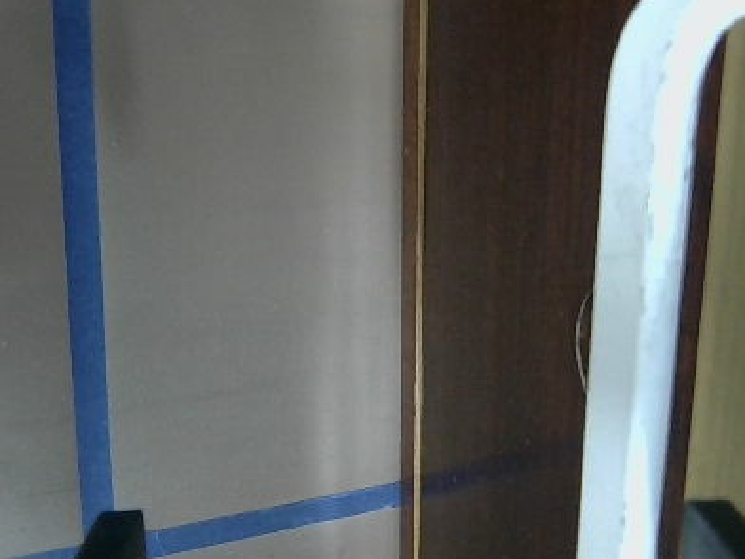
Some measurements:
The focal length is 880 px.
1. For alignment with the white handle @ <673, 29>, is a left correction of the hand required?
No.
